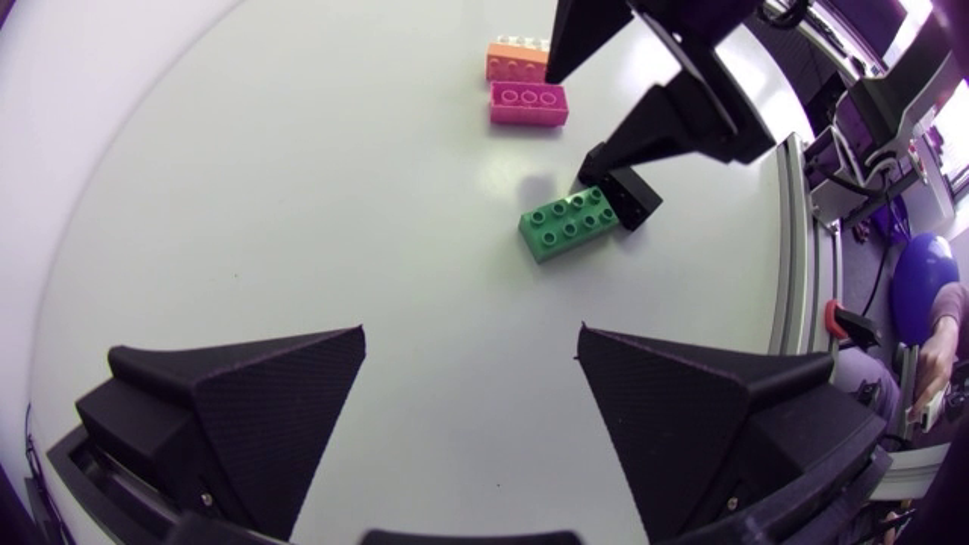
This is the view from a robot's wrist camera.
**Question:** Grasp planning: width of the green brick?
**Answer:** 0.033 metres

